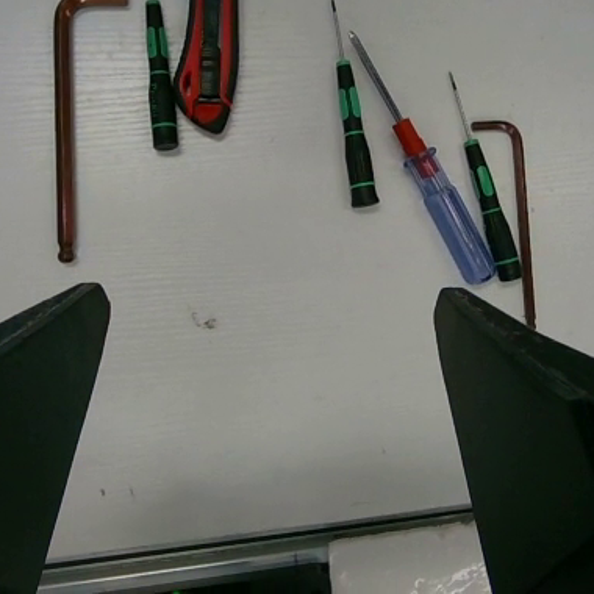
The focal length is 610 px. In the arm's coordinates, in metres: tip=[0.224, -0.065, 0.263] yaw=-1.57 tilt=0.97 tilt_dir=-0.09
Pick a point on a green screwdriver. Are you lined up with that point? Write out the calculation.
Green screwdriver: at (494, 222)
Spot straight below the gripper: (239, 286)
Error right in the picture ≈ 0.168 m
Error up in the picture ≈ 0.042 m
Picture right, in the arm's axes = (cos(yaw), sin(yaw)) = (cos(-1.57), sin(-1.57)) = (0.001, -1.000)
Picture up, in the arm's axes = (-sin(yaw), cos(yaw)) = (1.000, 0.001)
Move = error right × picture right + error up × picture up = 0.168 × (0.001, -1.000) + 0.042 × (1.000, 0.001) = (0.042, -0.168) m
New position = tip + move = (0.224, -0.065) + (0.042, -0.168) = (0.266, -0.233) m
Length of the move = √(0.042² + (-0.168)²) = 0.173 m
Lined up (within 0.02 m)? 0.173 ≥ 0.02, so no
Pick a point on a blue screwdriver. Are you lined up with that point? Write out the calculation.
Blue screwdriver: at (446, 207)
Spot straight below the gripper: (239, 286)
Error right in the picture ≈ 0.134 m
Error up in the picture ≈ 0.052 m
Picture right, in the arm's axes = (cos(yaw), sin(yaw)) = (cos(-1.57), sin(-1.57)) = (0.001, -1.000)
Picture up, in the arm's axes = (-sin(yaw), cos(yaw)) = (1.000, 0.001)
Move = error right × picture right + error up × picture up = 0.134 × (0.001, -1.000) + 0.052 × (1.000, 0.001) = (0.052, -0.134) m
New position = tip + move = (0.224, -0.065) + (0.052, -0.134) = (0.276, -0.199) m
Length of the move = √(0.052² + (-0.134)²) = 0.144 m
Lined up (within 0.02 m)? 0.144 ≥ 0.02, so no
